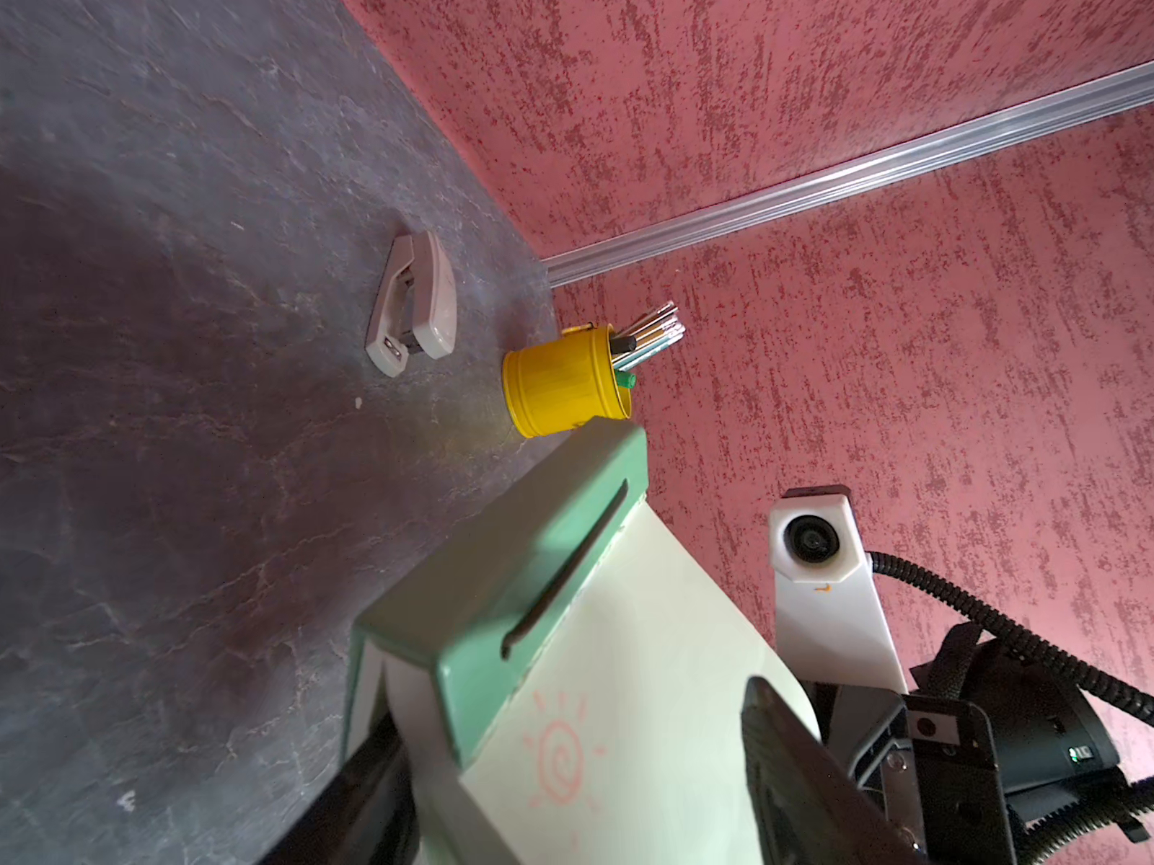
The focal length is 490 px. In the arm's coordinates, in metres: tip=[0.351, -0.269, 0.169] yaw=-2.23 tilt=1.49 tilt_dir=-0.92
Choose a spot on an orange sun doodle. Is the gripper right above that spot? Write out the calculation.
Orange sun doodle: at (560, 765)
Spot straight below the gripper: (577, 705)
Error right in the image ≈ -0.003 m
Error up in the image ≈ -0.010 m
Image right, in the arm's axes = (cos(yaw), sin(yaw)) = (cos(-2.23), sin(-2.23)) = (-0.612, -0.790)
Image up, in the arm's axes = (-sin(yaw), cos(yaw)) = (0.790, -0.612)
Move = error right × image right + error up × image up = -0.003 × (-0.612, -0.790) + (-0.010) × (0.790, -0.612) = (-0.006, 0.008) m
New position = tip + move = (0.351, -0.269) + (-0.006, 0.008) = (0.345, -0.261) m
Length of the move = √((-0.006)² + 0.008²) = 0.010 m
Lined up (within 0.02 m)? 0.010 < 0.02, so yes
